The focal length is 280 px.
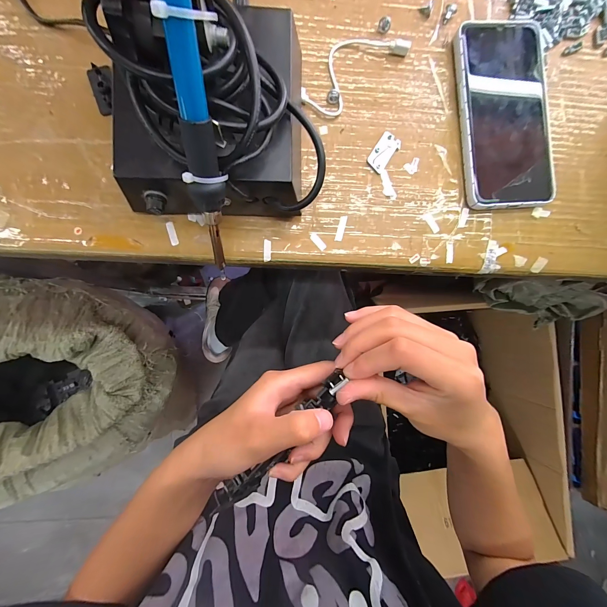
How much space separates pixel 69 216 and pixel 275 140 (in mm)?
187

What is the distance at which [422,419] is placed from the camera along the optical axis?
0.180m

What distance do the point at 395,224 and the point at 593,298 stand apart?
0.638 metres

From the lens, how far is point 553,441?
0.697 metres

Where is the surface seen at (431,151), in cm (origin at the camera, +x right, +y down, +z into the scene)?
(11.7, -13.9, 25.9)

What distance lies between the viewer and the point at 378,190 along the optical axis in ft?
0.834

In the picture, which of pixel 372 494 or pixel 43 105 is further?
pixel 372 494

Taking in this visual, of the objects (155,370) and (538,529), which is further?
(538,529)

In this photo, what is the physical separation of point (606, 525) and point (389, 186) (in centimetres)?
174.3

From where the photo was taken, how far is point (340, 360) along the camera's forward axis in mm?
188

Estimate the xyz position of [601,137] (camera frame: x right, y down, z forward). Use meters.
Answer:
(0.287, -0.159, 0.272)

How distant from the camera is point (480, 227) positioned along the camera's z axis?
0.261 m

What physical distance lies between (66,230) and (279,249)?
0.178 metres

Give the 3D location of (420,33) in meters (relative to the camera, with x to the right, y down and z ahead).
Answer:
(0.109, -0.250, 0.262)

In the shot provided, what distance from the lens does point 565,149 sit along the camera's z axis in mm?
269

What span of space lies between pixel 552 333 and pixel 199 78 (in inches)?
34.13

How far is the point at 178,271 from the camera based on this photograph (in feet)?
2.833

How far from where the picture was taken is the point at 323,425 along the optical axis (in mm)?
168

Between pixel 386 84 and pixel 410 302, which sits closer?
pixel 386 84

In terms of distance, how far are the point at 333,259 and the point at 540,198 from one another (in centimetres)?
19.4

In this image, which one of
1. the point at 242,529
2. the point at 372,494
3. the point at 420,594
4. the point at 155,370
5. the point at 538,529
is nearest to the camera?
the point at 420,594

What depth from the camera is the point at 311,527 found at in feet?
1.003

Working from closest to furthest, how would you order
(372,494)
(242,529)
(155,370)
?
(242,529) → (372,494) → (155,370)
